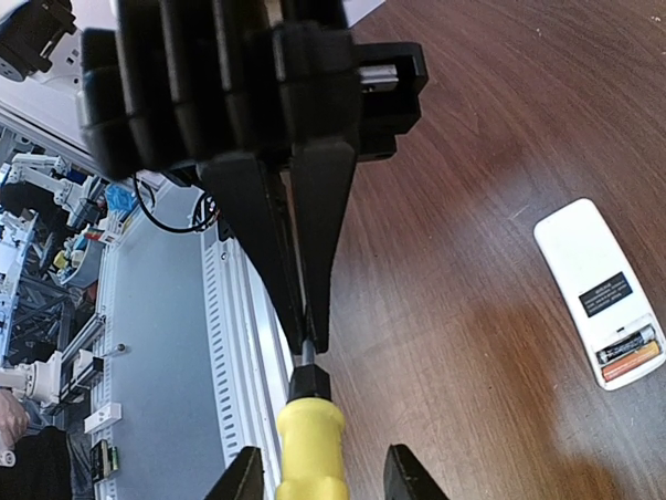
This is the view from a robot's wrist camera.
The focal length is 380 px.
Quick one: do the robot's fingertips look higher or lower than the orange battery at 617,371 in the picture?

lower

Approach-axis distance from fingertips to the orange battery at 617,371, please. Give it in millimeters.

roughly 76 millimeters

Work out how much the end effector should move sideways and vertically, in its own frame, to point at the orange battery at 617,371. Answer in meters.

0.192 meters to the right, then 0.049 meters down

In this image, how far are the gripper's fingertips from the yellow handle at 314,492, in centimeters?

roughly 2.3 centimeters

